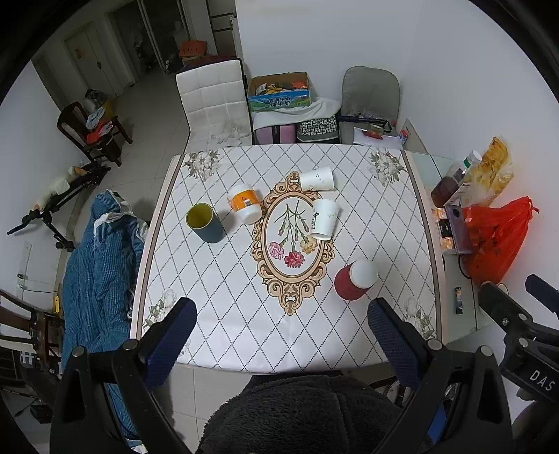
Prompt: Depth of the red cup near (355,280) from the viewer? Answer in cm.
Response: Approx. 39.2 centimetres

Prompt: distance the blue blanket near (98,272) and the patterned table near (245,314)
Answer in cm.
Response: Approx. 84.9 centimetres

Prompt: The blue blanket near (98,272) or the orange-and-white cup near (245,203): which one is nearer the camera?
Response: The orange-and-white cup

